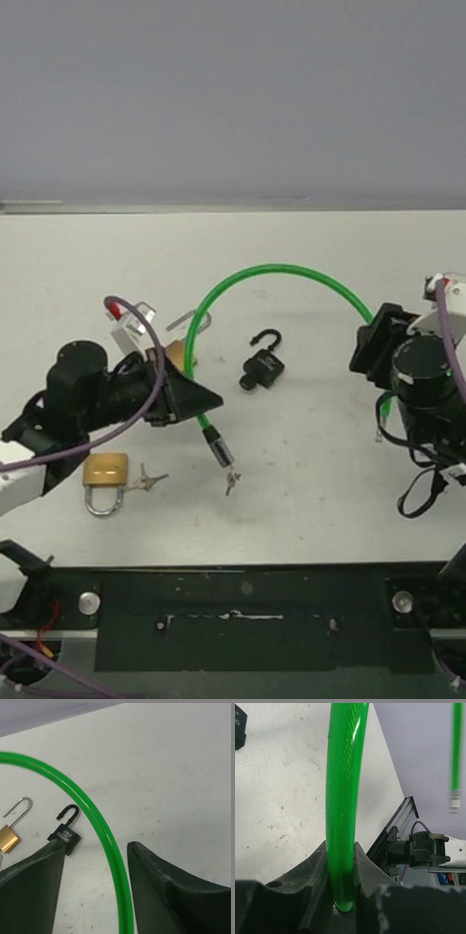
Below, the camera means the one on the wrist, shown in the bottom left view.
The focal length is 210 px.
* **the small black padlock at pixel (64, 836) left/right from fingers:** left: 66 mm
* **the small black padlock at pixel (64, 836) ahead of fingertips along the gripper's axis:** 167 mm
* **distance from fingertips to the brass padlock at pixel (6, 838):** 394 mm
